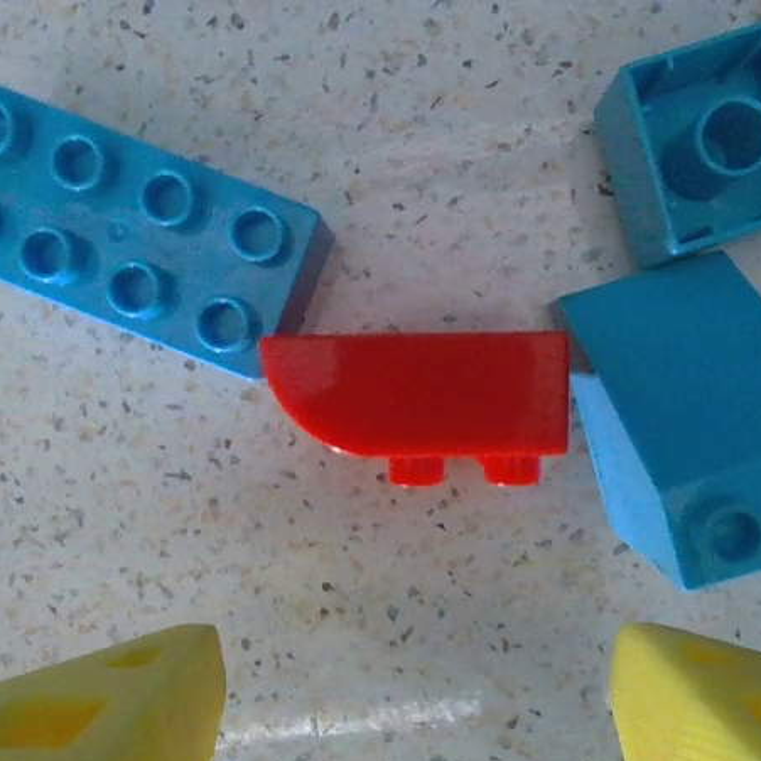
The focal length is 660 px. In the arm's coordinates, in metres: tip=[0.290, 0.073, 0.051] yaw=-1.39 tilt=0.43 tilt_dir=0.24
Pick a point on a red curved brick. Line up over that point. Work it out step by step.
Red curved brick: pixel (420, 392)
Spot straight below the gripper: (419, 574)
Gap right in the image: about 0.001 m
Gap up in the image: about 0.037 m
Image right, in the arm's axes = (cos(yaw), sin(yaw)) = (cos(-1.39), sin(-1.39)) = (0.180, -0.984)
Image up, in the arm's axes = (-sin(yaw), cos(yaw)) = (0.984, 0.180)
Move = gap right * image right + gap up * image up = 0.001 * (0.180, -0.984) + 0.037 * (0.984, 0.180) = (0.037, 0.006) m
Goal = tip + move = (0.290, 0.073) + (0.037, 0.006) = (0.327, 0.079) m
Distance to move = sqrt(0.037^2 + 0.006^2) = 0.037 m
Lined up already (within 0.02 m)? 0.037 >= 0.02, so no
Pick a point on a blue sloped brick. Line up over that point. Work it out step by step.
Blue sloped brick: pixel (724, 431)
Spot straight below the gripper: (419, 574)
Gap right in the image: about 0.044 m
Gap up in the image: about 0.032 m
Image right, in the arm's axes = (cos(yaw), sin(yaw)) = (cos(-1.39), sin(-1.39)) = (0.180, -0.984)
Image up, in the arm's axes = (-sin(yaw), cos(yaw)) = (0.984, 0.180)
Move = gap right * image right + gap up * image up = 0.044 * (0.180, -0.984) + 0.032 * (0.984, 0.180) = (0.039, -0.038) m
Goal = tip + move = (0.290, 0.073) + (0.039, -0.038) = (0.329, 0.035) m
Distance to move = sqrt(0.039^2 + (-0.038)^2) = 0.054 m
Lined up already (within 0.02 m)? 0.054 >= 0.02, so no
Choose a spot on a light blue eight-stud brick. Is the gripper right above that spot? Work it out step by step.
Light blue eight-stud brick: pixel (117, 226)
Spot straight below the gripper: (419, 574)
Gap right in the image: about -0.051 m
Gap up in the image: about 0.066 m
Image right, in the arm's axes = (cos(yaw), sin(yaw)) = (cos(-1.39), sin(-1.39)) = (0.180, -0.984)
Image up, in the arm's axes = (-sin(yaw), cos(yaw)) = (0.984, 0.180)
Move = gap right * image right + gap up * image up = -0.051 * (0.180, -0.984) + 0.066 * (0.984, 0.180) = (0.056, 0.062) m
Goal = tip + move = (0.290, 0.073) + (0.056, 0.062) = (0.346, 0.135) m
Distance to move = sqrt(0.056^2 + 0.062^2) = 0.084 m
Lined up (within 0.02 m)? 0.084 >= 0.02, so no
